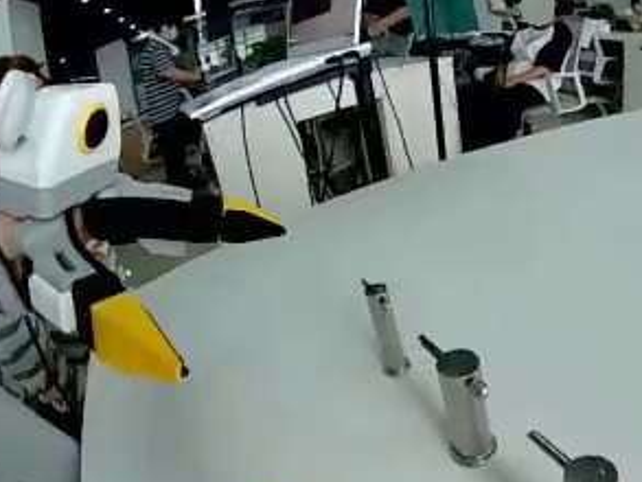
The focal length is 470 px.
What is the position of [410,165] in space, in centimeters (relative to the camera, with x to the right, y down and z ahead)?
(41.9, -36.7, 219.5)

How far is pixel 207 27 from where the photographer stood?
4.421 metres

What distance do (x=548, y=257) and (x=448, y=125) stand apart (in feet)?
6.325

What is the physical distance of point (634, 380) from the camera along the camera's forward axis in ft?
0.707

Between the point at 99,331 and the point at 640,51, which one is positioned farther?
the point at 640,51

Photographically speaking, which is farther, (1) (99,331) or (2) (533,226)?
(2) (533,226)

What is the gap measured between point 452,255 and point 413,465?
221 millimetres

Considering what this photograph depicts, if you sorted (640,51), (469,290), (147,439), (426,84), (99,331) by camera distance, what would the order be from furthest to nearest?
(640,51), (426,84), (469,290), (147,439), (99,331)

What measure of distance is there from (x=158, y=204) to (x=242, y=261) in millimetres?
238

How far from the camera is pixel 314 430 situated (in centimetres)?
26.5

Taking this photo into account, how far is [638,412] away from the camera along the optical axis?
19.5 cm

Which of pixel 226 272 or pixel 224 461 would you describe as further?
pixel 226 272

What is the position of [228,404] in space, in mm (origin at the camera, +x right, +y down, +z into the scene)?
(-70, 110, 311)

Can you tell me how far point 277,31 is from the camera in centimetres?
457.9

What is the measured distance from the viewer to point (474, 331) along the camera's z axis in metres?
0.301

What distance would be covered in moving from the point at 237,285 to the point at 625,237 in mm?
376

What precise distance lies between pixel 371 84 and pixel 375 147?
12.5 cm

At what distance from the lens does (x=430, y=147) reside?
217.1 cm

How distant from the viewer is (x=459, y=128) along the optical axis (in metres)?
2.235

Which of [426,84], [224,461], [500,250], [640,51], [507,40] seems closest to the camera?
[224,461]

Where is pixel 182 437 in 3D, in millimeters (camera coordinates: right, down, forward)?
(-104, 127, 294)

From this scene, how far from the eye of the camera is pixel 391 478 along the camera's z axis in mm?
218

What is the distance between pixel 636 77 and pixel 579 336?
11.383 feet
